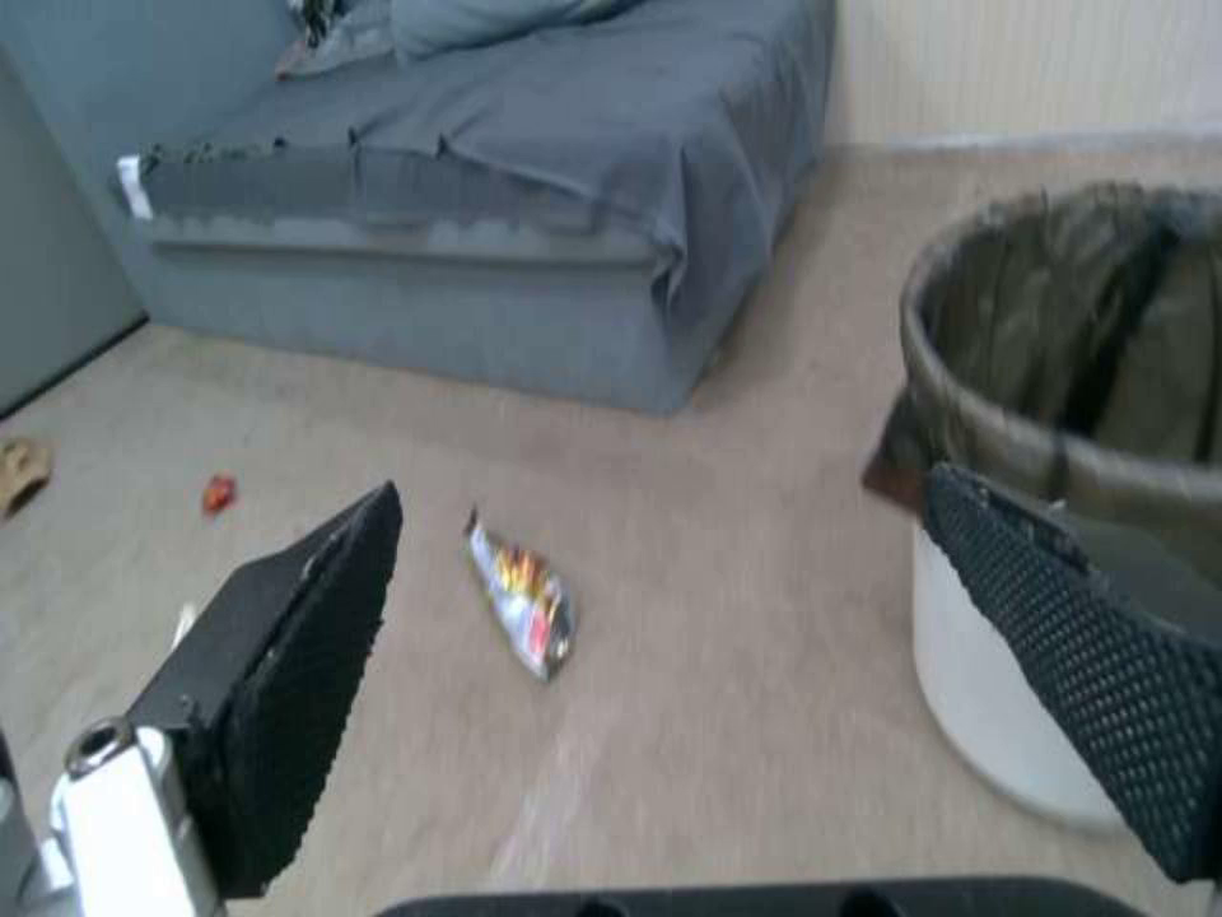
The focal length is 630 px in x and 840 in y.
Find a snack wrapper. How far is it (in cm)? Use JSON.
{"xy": [525, 601], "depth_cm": 64.1}
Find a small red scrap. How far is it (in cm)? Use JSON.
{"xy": [218, 494], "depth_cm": 88.3}
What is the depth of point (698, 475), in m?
0.745
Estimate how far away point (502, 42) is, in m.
1.145
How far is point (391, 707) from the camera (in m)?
0.592
